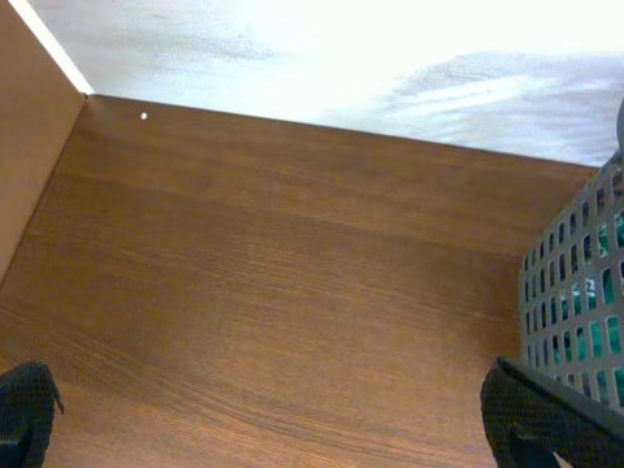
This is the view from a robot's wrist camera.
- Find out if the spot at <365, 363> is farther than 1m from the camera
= No
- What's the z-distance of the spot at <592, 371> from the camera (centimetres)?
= 32
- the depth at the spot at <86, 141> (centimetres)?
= 64
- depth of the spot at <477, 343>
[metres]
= 0.51
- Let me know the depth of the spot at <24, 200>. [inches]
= 23
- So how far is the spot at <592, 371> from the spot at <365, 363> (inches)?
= 9
